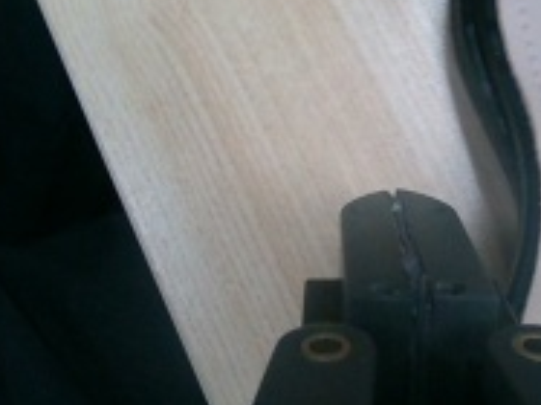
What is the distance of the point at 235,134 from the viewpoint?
142 millimetres

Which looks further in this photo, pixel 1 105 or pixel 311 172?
pixel 1 105

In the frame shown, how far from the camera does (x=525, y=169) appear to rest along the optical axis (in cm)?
12.6

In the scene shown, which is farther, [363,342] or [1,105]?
[1,105]

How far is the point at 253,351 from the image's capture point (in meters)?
0.133

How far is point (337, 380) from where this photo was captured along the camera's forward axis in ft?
0.216

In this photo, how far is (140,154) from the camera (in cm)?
14.5

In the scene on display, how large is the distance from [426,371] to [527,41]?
87mm

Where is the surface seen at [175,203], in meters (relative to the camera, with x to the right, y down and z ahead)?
(-0.020, 0.000, 0.142)

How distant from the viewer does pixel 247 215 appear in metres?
0.138

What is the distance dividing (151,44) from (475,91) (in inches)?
2.92

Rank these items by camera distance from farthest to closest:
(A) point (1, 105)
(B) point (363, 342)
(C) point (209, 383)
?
(A) point (1, 105), (C) point (209, 383), (B) point (363, 342)

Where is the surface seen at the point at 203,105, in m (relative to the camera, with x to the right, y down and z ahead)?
(-0.014, -0.022, 0.144)

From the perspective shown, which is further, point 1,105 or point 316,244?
point 1,105

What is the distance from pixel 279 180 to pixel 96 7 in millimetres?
61

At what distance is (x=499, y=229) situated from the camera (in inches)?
4.99

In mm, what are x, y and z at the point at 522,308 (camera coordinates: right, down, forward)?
(45, 19, 108)

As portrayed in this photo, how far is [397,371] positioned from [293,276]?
2.29 inches

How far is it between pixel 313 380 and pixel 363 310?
1.4 cm

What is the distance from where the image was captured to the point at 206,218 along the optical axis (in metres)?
0.140

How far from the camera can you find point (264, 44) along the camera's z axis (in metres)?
0.143

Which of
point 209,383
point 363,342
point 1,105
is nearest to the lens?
point 363,342

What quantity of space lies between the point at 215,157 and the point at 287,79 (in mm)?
24
